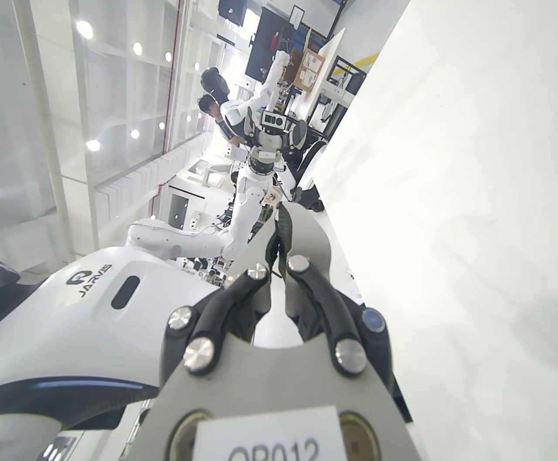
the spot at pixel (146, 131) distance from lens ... 526.5 cm
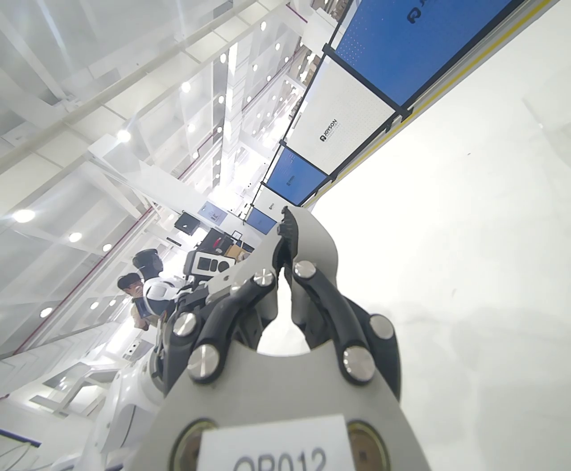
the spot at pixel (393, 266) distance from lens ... 24.7 cm
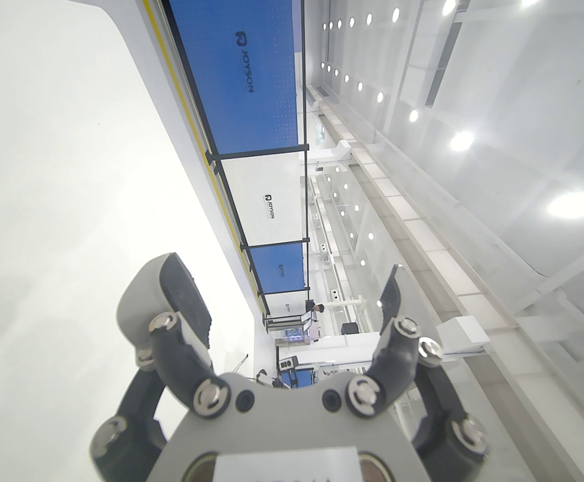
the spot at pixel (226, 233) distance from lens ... 243.5 cm
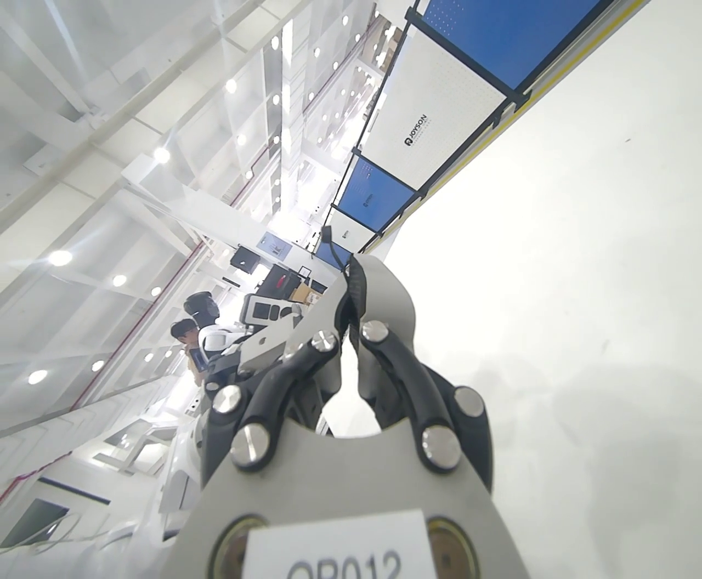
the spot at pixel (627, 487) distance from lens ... 10.7 cm
